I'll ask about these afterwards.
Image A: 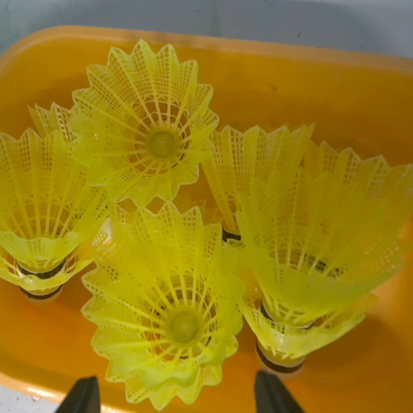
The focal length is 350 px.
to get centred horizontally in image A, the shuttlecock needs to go right.
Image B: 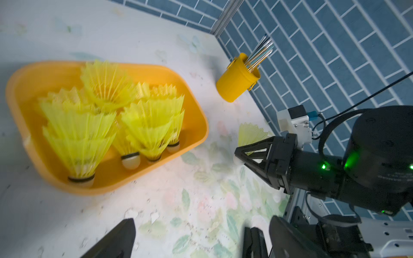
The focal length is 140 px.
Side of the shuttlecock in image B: left.
